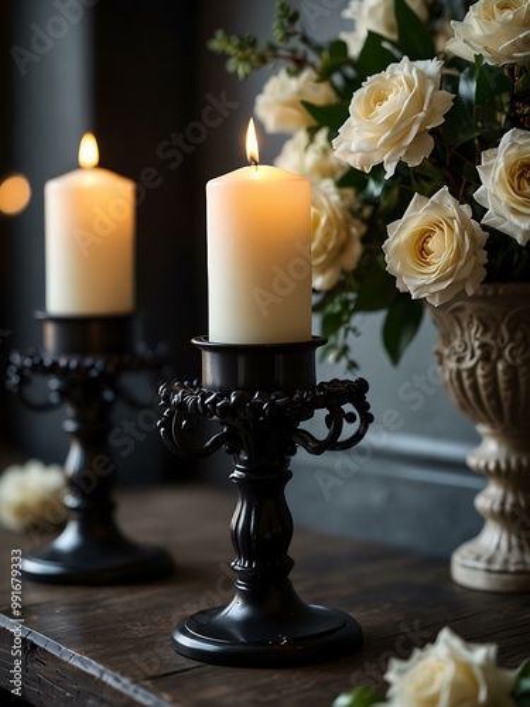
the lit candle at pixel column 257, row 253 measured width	0.066 m.
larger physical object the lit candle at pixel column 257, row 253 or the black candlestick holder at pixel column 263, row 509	The black candlestick holder.
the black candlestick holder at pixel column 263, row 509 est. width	0.127 m.
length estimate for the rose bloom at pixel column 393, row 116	0.096 m.
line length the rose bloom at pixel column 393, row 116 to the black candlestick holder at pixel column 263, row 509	0.288 m.
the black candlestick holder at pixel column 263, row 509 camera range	1.198 m.
